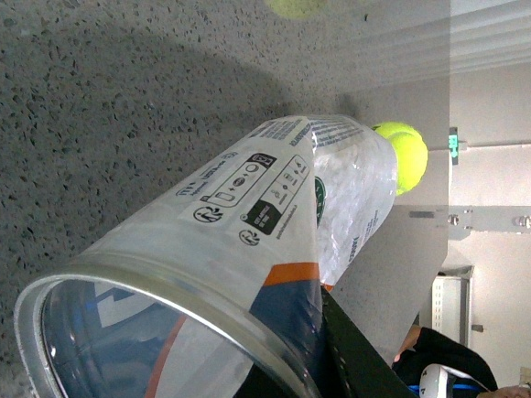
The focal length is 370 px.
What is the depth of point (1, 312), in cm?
10.5
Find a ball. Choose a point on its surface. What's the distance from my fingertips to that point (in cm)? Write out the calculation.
Where the fingertips would meet: at (298, 301), depth: about 10.2 cm
Ball: at (406, 139), depth: about 31.0 cm
Forward = object depth - fingertip depth = 31.0 - 10.2 = 20.8 cm
Right of the fingertips: about 11.0 cm
Down from the fingertips: about -9.4 cm
Total distance = sqrt(forward^2 + right^2 + down^2) = sqrt(20.8^2 + 11.0^2 + (-9.4)^2) = 25.3 cm
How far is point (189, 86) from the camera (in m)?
0.169
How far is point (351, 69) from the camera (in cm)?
35.4
